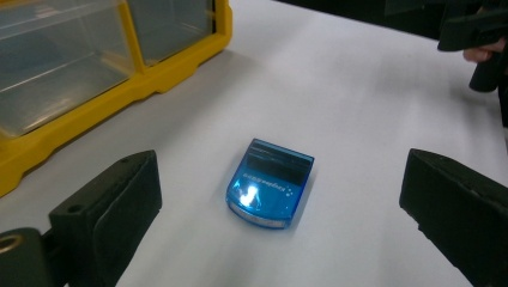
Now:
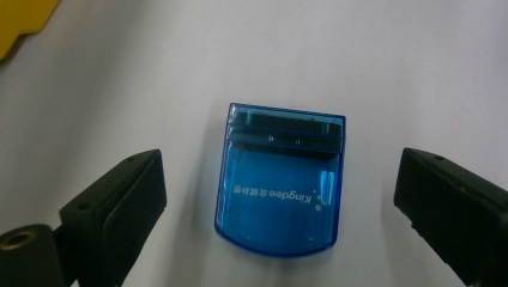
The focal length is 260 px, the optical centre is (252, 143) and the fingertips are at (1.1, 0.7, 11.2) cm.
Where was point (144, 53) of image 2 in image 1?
[213, 113]
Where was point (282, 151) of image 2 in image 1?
[275, 166]
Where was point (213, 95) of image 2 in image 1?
[245, 139]
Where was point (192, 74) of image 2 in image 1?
[235, 128]
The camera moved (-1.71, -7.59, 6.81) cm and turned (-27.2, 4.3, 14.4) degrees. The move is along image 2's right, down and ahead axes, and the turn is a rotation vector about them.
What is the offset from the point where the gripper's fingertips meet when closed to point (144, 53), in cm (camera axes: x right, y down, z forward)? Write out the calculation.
Same point in image 1: (213, 113)
Lens distortion: small
Corrected for the turn = (213, 113) rotated by (27.2, -4.3, -14.4) degrees = (158, -14)
Disparity in y = -14 - 53 = -67 px
Pixels from centre = -14 - 143 = -157 px
Depth = (focal length · move down - pixels from centre · move ahead) / disparity = (260 · (-7.59) - (-157) · 6.81) / (-67) = (-1973.4 - (-1069.17)) / (-67) = -904.23 / (-67) = 13.5 cm
Right of the camera = (x - centre x) · depth / focal length = (144 - 252) · 13.5 / 260 = -5.6 cm
Down from the camera = (y - centre y) · depth / focal length = (53 - 143) · 13.5 / 260 = -4.7 cm
Offset = (right, down, depth) - fingertips = (-5.6, -4.7, 13.5) - (1.1, 0.7, 11.2) = (-6.7, -5.4, 2.3) cm
If I closed now, would that point be between the fingertips? no
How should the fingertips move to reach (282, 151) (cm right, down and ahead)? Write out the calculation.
Same point in image 1: (275, 166)
Lens distortion: small
Corrected for the turn = (275, 166) rotated by (27.2, -4.3, -14.4) degrees = (245, 34)
Disparity in y = 34 - 151 = -117 px
Pixels from centre = 34 - 143 = -109 px
Depth = (focal length · move down - pixels from centre · move ahead) / disparity = (260 · (-7.59) - (-109) · 6.81) / (-117) = (-1973.4 - (-742.29)) / (-117) = -1231.11 / (-117) = 10.5 cm
Right of the camera = (x - centre x) · depth / focal length = (282 - 252) · 10.5 / 260 = 1.2 cm
Down from the camera = (y - centre y) · depth / focal length = (151 - 143) · 10.5 / 260 = 0.3 cm
Offset = (right, down, depth) - fingertips = (1.2, 0.3, 10.5) - (1.1, 0.7, 11.2) = (0.1, -0.4, -0.7) cm
If I closed now, would that point be between the fingertips? yes
